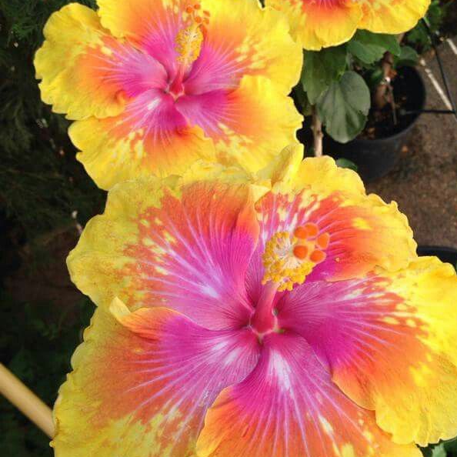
Looking through the camera, the large hibiscus bloom at (265, 362) is about 0.46 m away.
The real width of the pink flower center at (286, 269) is roughly 0.02 m.
